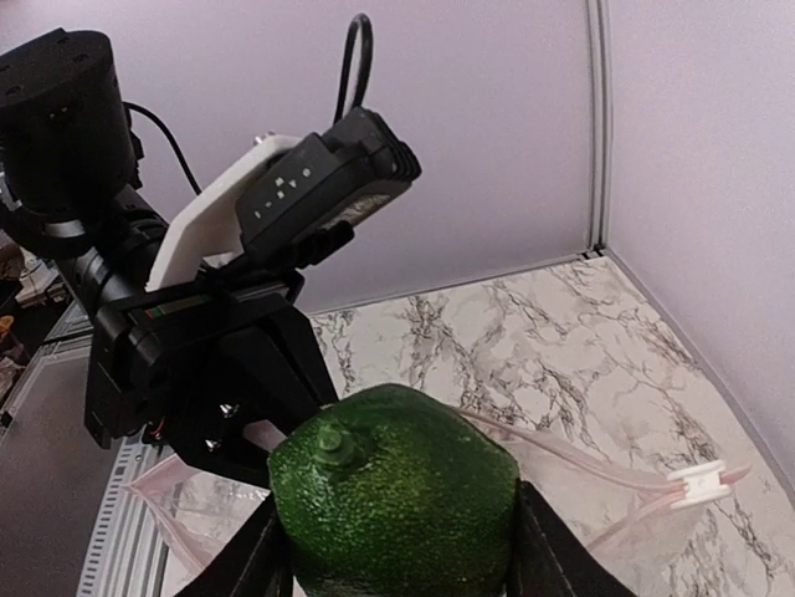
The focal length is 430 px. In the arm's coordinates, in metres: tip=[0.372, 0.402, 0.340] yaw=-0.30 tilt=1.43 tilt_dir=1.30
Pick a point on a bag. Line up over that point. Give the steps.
Bag: pixel (603, 513)
Spot straight below the gripper: (392, 512)
Error right in the picture: about 0.162 m
Error up in the picture: about 0.122 m
Picture right, in the arm's axes = (cos(yaw), sin(yaw)) = (cos(-0.30), sin(-0.30)) = (0.955, -0.296)
Picture up, in the arm's axes = (-sin(yaw), cos(yaw)) = (0.296, 0.955)
Move = error right * picture right + error up * picture up = 0.162 * (0.955, -0.296) + 0.122 * (0.296, 0.955) = (0.191, 0.069) m
Target = tip + move = (0.372, 0.402) + (0.191, 0.069) = (0.563, 0.471) m
Distance to move = sqrt(0.191^2 + 0.069^2) = 0.203 m
Lined up before moving (within 0.02 m)? 0.203 >= 0.02, so no
